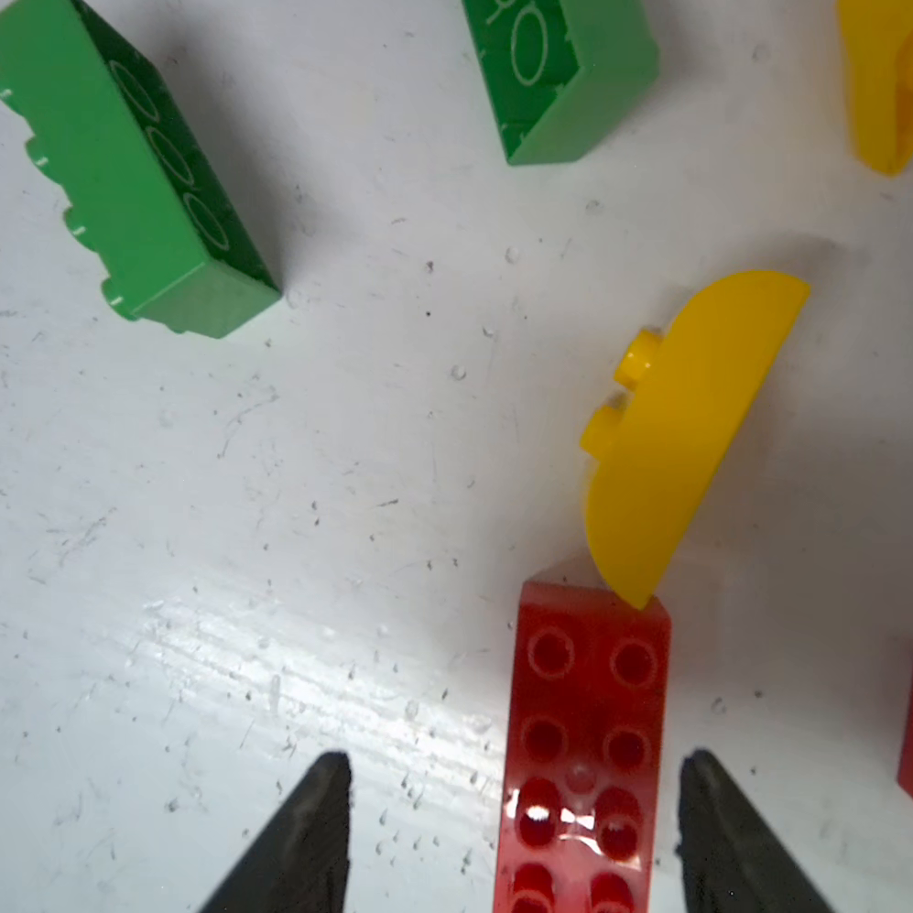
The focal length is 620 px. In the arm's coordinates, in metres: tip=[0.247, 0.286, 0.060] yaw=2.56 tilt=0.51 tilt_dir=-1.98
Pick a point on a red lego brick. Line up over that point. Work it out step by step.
Red lego brick: at (590, 647)
Spot straight below the gripper: (530, 723)
Error right in the picture ≈ 0.011 m
Error up in the picture ≈ 0.013 m
Picture right, in the arm's axes = (cos(yaw), sin(yaw)) = (cos(2.56), sin(2.56)) = (-0.836, 0.549)
Picture up, in the arm's axes = (-sin(yaw), cos(yaw)) = (-0.549, -0.836)
Move = error right · picture right + error up · picture up = 0.011 · (-0.836, 0.549) + 0.013 · (-0.549, -0.836) = (-0.016, -0.005) m
Target = tip + move = (0.247, 0.286) + (-0.016, -0.005) = (0.231, 0.281) m
Length of the move = √((-0.016)² + (-0.005)²) = 0.017 m
Already lined up (within 0.02 m)? 0.017 < 0.02, so yes
